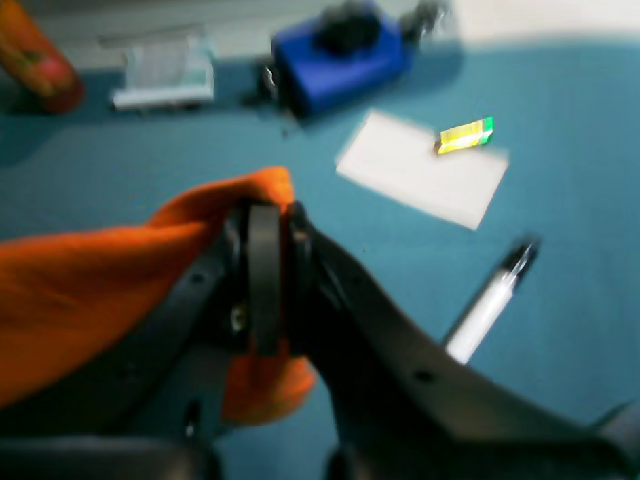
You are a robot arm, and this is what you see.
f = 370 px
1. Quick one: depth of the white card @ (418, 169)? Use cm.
34.7
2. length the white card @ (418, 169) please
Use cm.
13.9
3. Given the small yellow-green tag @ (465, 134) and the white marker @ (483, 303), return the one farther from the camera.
small yellow-green tag
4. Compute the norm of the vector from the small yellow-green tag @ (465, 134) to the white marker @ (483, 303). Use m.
0.163
